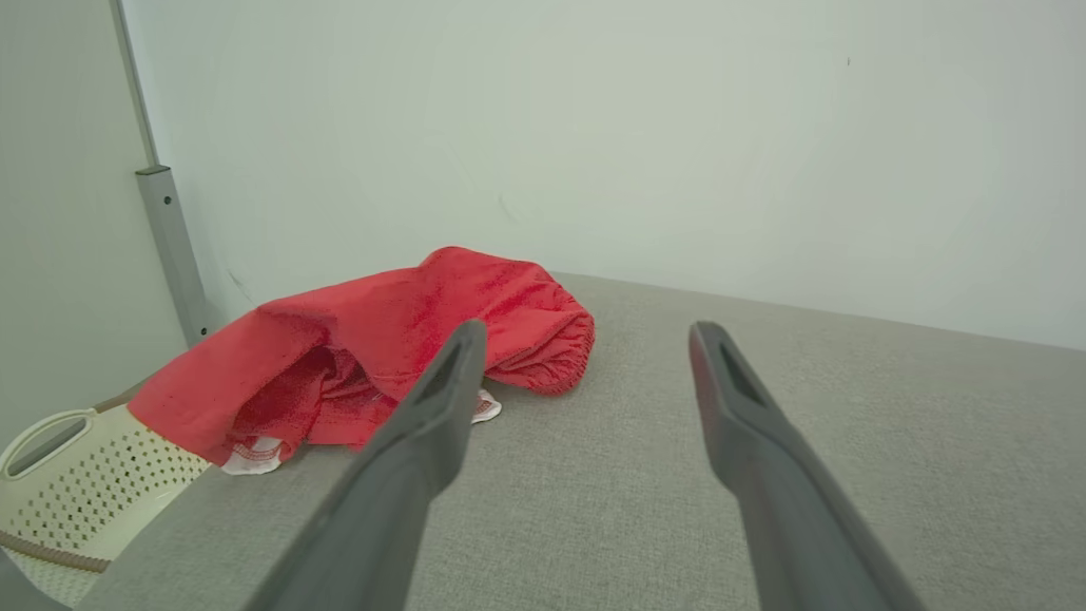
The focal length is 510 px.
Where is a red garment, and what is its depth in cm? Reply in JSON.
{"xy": [304, 375], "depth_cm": 29.9}
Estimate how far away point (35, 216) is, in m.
0.591
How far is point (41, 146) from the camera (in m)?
0.581
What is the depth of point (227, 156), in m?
0.716
